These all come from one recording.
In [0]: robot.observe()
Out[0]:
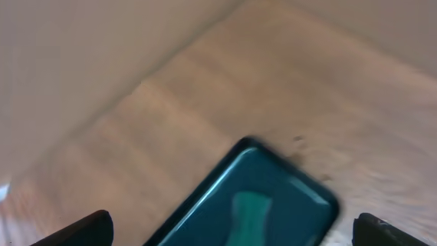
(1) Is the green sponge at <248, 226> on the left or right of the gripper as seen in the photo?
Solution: Pretty sure it's right.
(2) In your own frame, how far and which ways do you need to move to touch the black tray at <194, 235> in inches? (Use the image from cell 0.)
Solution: Approximately 2.3in to the left, 9.0in down and 7.9in forward.
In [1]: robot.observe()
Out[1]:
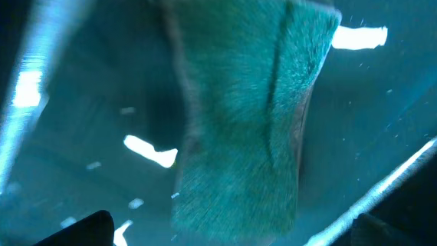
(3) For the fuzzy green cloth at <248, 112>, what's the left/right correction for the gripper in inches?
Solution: Looks like 0.3in to the right.
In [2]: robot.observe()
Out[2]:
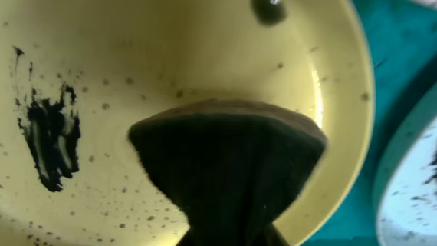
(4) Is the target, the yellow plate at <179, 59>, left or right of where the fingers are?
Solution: Going by the photo, left.
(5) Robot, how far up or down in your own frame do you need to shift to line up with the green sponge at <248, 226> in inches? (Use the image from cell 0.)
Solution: I'd say 8.6in down.
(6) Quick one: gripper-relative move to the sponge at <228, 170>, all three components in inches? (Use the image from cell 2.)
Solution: Travel 0.0in to the left, 1.2in up and 0.3in back.
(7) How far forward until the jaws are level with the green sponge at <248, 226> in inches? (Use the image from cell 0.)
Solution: 8.2in in the pointing direction.
